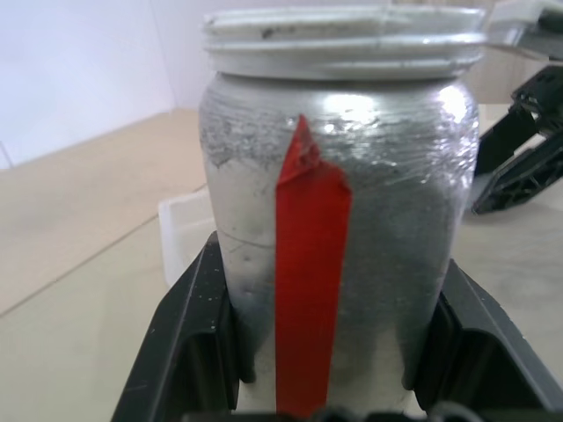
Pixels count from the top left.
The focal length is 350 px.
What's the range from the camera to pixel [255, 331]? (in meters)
~0.064 m
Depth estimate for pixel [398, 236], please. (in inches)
~2.1 in
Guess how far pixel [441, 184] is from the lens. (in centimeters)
~5.5 cm
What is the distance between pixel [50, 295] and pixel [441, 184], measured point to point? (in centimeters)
~26.6 cm
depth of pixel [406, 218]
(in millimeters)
~54 mm
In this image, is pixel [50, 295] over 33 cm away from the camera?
no
